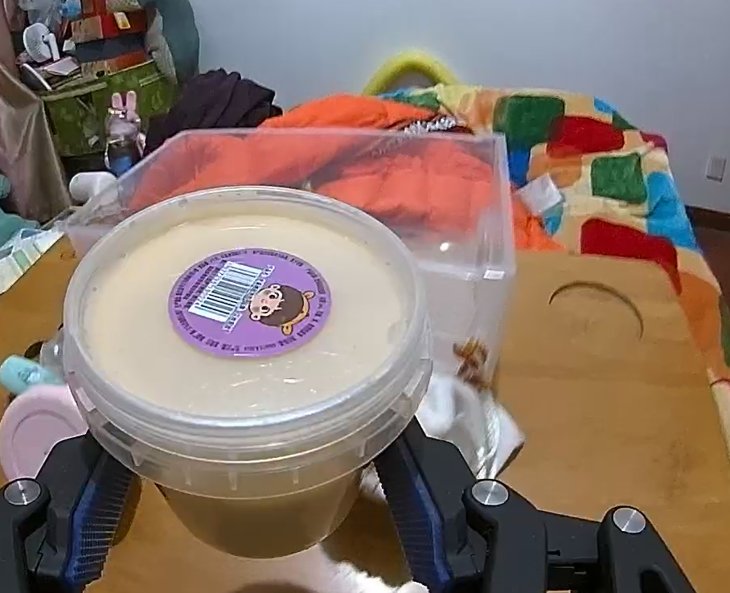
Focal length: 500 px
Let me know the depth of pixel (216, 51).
The depth is 70.8 inches.
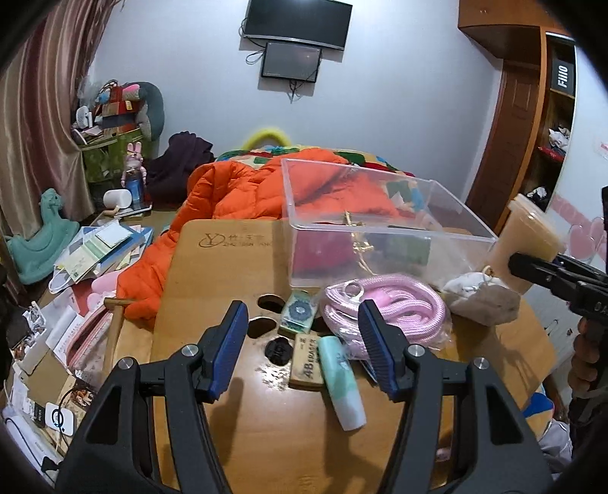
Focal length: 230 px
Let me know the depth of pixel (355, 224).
The depth is 13.0 inches.
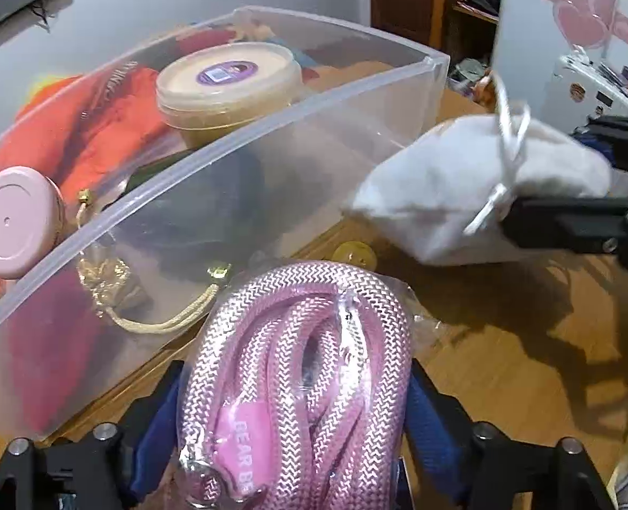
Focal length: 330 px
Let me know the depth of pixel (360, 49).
The depth is 5.9 inches.
